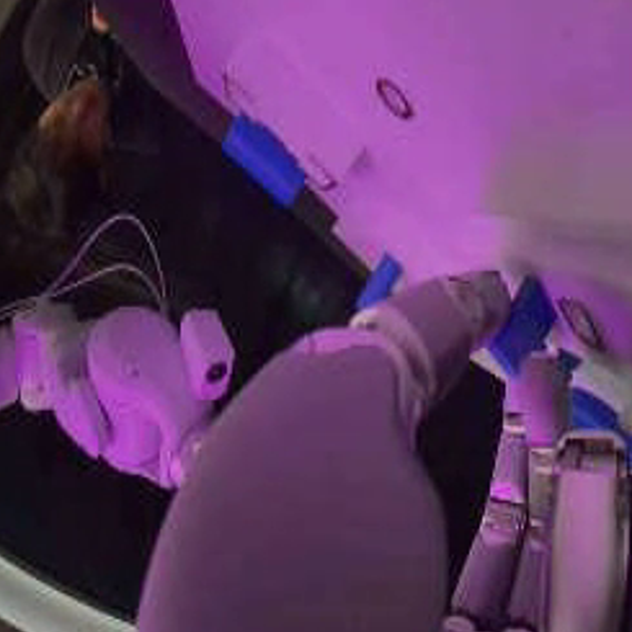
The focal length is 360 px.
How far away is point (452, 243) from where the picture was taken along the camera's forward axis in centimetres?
15.5

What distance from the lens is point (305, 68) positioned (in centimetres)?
13.5

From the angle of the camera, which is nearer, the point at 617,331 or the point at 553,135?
the point at 553,135

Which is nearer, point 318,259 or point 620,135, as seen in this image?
point 620,135

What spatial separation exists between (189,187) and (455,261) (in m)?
0.596

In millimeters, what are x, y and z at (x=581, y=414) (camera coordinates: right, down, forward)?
(146, 38, 149)

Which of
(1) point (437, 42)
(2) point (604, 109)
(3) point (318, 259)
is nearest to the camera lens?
(2) point (604, 109)

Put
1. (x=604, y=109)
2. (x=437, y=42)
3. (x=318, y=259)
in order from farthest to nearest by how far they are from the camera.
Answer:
(x=318, y=259) → (x=437, y=42) → (x=604, y=109)

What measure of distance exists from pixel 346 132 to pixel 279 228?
1.702 ft

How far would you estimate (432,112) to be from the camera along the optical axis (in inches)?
3.47

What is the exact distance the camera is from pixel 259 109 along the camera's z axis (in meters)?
0.157

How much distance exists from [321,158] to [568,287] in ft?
0.377

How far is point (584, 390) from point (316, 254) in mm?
563

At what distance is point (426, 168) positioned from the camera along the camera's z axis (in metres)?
0.121

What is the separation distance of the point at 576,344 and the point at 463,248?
61 mm

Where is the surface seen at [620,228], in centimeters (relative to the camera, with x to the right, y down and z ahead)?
(6.2, -2.0, 5.5)

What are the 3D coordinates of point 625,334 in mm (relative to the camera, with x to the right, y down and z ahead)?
(90, -1, 76)

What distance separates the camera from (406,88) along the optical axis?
0.090 m

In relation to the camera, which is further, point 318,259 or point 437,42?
point 318,259

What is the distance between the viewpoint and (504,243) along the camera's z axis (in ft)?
0.368

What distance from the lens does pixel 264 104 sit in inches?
5.97

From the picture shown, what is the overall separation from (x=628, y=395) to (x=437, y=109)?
0.378 feet

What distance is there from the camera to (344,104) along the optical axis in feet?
0.444
